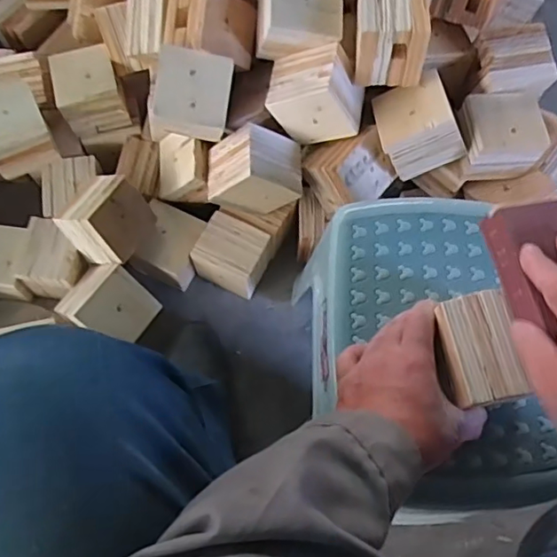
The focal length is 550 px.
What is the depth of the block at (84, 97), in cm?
83.8
